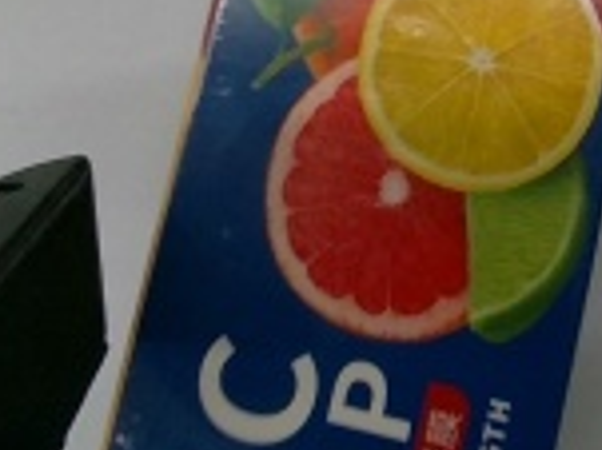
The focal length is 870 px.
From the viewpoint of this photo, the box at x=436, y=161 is 10.2 centimetres away.
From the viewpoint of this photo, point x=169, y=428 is 10.6 centimetres away.
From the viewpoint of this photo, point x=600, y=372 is 14.8 centimetres away.
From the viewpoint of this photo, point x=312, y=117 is 10.5 centimetres away.
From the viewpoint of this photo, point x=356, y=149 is 10.4 centimetres away.
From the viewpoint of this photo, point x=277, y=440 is 10.4 centimetres away.
